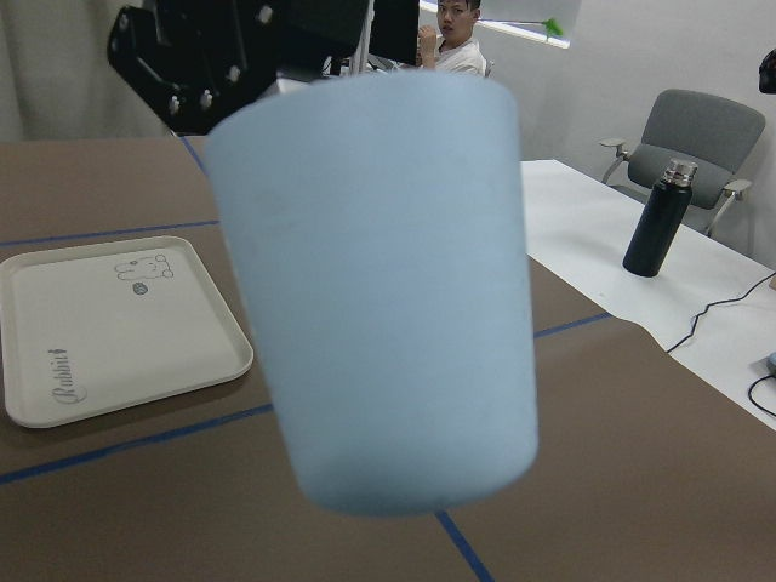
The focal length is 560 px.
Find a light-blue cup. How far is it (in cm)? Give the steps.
Position in the image: (367, 188)
Opposite edges: (357, 78), (389, 514)
Apparent span = sqrt((389 - 357)**2 + (514 - 78)**2) = 437 px
True span ~ 9.5 cm
Depth = focal length * true span / apparent span = 560 * 9.5 / 437 = 12.2 cm
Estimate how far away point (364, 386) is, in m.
0.120
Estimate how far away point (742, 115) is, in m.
2.232
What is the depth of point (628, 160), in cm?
252.4
